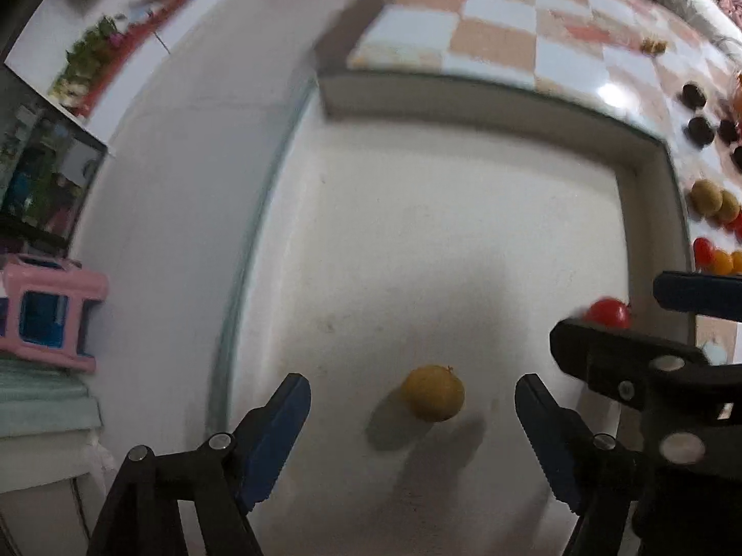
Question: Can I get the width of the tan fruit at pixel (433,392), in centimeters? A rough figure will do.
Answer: Best guess: 2 centimeters.

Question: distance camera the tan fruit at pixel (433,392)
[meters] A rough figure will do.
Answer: 0.11 meters.

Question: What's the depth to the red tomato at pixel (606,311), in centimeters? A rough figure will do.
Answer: About 13 centimeters.

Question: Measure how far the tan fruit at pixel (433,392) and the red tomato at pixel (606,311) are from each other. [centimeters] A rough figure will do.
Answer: It comes to 9 centimeters.

